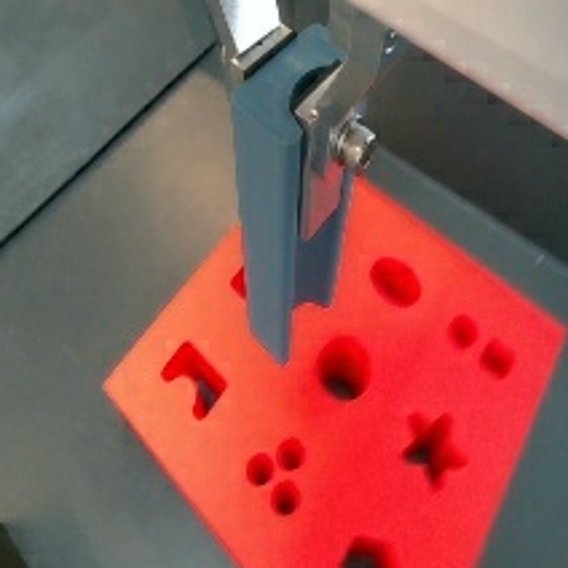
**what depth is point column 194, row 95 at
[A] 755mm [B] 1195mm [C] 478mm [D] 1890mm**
C

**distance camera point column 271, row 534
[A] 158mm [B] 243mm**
B

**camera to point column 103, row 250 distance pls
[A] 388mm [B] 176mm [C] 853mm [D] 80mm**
A

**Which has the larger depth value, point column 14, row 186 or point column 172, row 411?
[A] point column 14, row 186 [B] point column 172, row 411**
A

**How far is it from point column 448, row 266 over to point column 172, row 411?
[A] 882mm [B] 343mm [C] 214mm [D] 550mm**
C

